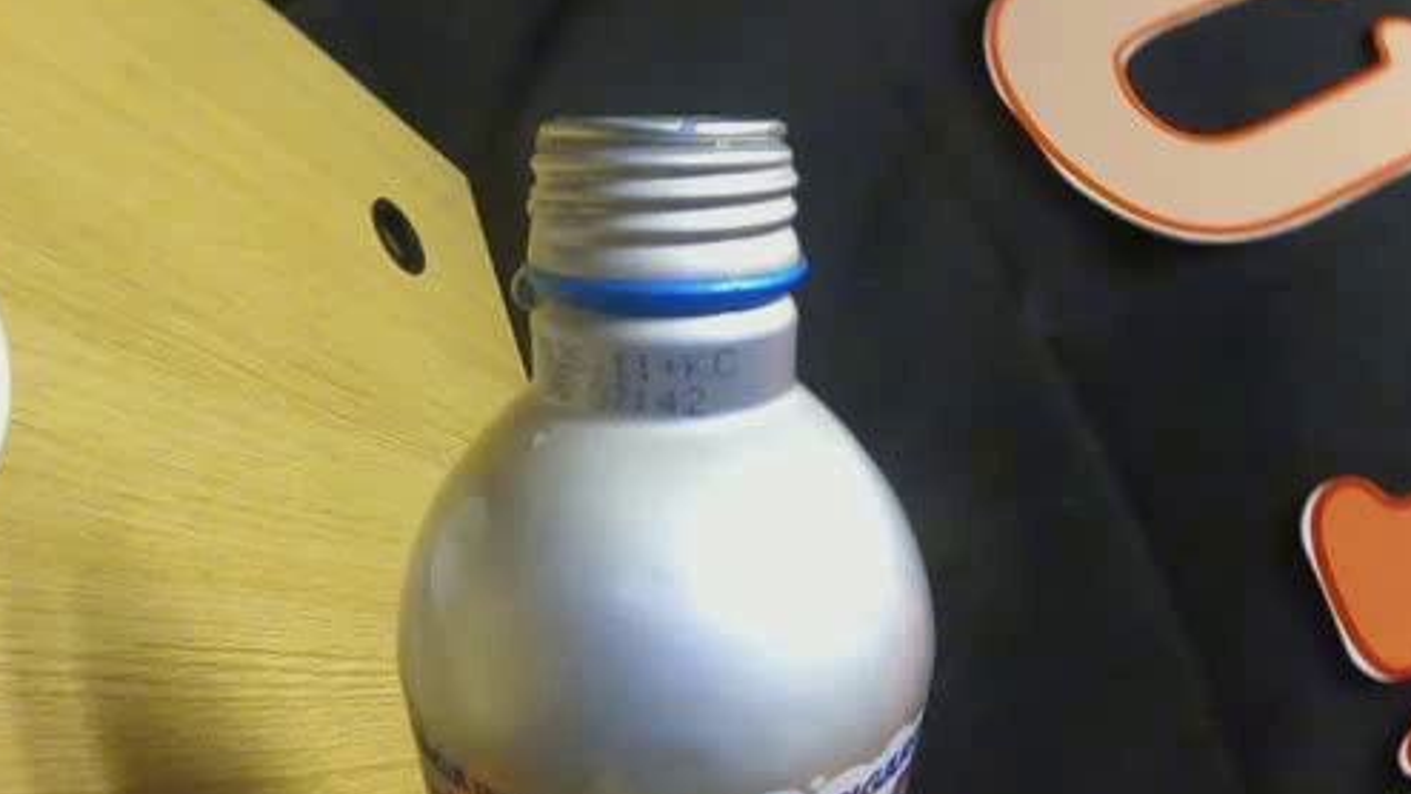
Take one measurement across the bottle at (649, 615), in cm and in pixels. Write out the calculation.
True size ≈ 5.7 cm
Edges: (409, 568), (930, 672)
Size in pixels = √((930 − 409)² + (672 − 568)²) = 531 px
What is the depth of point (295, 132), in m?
0.485
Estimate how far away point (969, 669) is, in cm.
44.2
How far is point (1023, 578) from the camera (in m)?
0.440
